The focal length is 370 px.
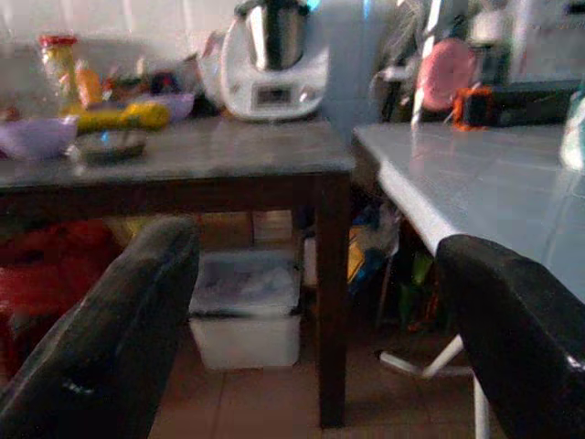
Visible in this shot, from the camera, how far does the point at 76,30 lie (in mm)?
1146

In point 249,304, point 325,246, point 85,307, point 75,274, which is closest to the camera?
point 85,307

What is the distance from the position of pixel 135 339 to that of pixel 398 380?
113.2cm

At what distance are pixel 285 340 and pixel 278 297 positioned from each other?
0.442ft

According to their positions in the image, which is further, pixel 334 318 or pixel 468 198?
pixel 334 318

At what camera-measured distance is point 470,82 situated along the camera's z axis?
849mm

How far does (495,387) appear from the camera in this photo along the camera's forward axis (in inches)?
2.94

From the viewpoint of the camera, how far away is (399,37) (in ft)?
3.273

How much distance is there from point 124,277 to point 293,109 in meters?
0.909

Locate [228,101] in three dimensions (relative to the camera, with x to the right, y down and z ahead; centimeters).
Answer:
(-17.5, -30.1, 95.3)

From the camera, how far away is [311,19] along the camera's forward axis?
1005 mm

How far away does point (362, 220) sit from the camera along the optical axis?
103.5 centimetres

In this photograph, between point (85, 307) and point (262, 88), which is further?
point (262, 88)

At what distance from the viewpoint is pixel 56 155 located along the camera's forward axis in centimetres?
71.2

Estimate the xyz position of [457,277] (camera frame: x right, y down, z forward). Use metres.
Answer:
(0.040, 0.015, 0.092)

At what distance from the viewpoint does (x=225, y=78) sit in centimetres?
97.2

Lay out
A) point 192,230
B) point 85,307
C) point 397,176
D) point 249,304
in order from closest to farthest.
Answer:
point 85,307
point 192,230
point 397,176
point 249,304

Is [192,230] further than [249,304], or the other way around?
[249,304]

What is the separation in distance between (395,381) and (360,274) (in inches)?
13.55

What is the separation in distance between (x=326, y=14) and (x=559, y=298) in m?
1.252

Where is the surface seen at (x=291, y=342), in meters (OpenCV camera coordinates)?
(-0.014, 0.356, 1.058)

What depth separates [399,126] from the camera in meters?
0.876

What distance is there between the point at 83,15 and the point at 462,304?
1.407m
